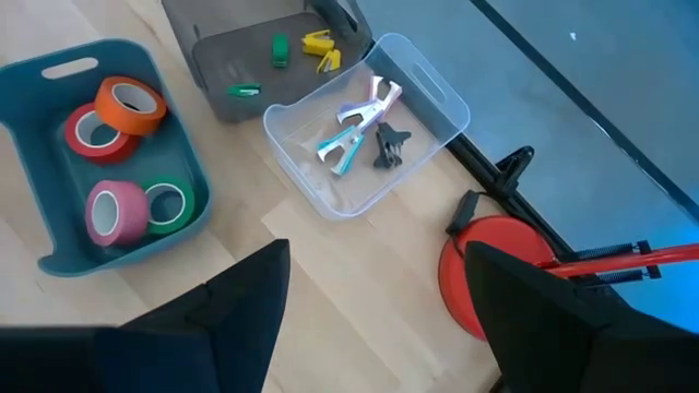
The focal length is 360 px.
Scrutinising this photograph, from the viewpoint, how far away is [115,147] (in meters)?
0.361

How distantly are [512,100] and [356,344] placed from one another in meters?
1.543

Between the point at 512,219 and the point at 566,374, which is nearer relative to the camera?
the point at 566,374

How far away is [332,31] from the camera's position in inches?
18.60

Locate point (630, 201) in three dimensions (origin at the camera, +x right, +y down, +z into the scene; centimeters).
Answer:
(127.0, 2.7, 157.4)

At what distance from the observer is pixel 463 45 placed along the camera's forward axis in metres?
1.634

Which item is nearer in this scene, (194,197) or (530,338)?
(530,338)

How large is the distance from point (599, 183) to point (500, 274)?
72.24 inches

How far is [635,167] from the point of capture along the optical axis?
1633 mm

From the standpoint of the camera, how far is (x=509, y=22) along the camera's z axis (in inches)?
68.27

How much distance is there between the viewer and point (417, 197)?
0.440 metres

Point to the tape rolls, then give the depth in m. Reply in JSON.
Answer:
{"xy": [132, 104], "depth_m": 0.372}

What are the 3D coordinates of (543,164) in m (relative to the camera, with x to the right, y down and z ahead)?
(0.851, -0.135, 1.533)

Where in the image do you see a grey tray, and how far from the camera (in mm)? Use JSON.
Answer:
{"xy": [218, 66], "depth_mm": 437}

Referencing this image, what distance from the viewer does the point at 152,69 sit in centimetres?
36.0

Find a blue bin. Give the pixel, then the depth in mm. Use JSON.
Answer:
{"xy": [44, 93], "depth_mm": 341}

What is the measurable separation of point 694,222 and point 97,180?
223.3 centimetres

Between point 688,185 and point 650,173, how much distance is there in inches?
8.29

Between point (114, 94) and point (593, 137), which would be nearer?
point (114, 94)

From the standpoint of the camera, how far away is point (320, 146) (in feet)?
1.353

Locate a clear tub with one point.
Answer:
(430, 104)
